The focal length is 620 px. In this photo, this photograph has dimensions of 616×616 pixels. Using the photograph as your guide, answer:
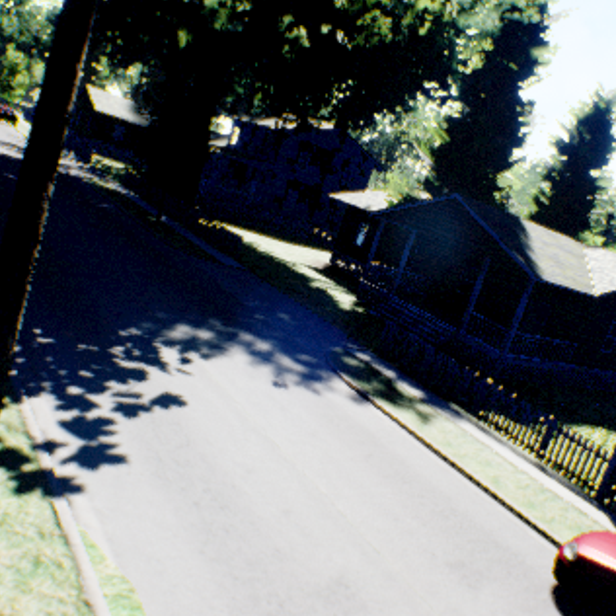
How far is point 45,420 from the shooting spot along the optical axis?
11.1 meters

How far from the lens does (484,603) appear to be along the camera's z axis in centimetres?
952

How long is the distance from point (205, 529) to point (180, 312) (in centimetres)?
1119

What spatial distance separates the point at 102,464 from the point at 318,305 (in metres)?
18.4

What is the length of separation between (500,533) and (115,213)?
93.4 feet

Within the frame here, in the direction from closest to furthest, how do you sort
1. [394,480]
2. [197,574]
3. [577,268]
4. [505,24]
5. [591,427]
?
[197,574], [394,480], [591,427], [577,268], [505,24]

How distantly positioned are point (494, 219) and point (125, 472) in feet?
69.7

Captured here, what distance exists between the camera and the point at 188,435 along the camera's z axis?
474 inches

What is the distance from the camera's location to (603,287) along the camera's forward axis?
26615 millimetres

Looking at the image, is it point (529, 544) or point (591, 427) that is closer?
point (529, 544)

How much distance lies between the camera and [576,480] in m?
15.6

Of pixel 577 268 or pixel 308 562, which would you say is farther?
pixel 577 268

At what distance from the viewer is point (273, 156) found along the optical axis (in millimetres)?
54137

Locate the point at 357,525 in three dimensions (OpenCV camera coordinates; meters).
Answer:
(0.89, 3.69, 10.67)

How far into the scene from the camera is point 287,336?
21.1m

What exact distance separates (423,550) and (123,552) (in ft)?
16.1

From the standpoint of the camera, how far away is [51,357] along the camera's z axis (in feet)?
44.9

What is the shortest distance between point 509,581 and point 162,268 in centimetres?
1848

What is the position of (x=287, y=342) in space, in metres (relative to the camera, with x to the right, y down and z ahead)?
(-0.57, 1.09, 20.41)

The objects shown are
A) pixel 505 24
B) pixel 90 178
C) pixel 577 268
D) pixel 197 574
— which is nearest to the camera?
pixel 197 574

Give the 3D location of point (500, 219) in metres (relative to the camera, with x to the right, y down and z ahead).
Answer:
(8.83, -4.06, 27.61)

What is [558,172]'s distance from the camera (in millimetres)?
42732

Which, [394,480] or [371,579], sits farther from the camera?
[394,480]
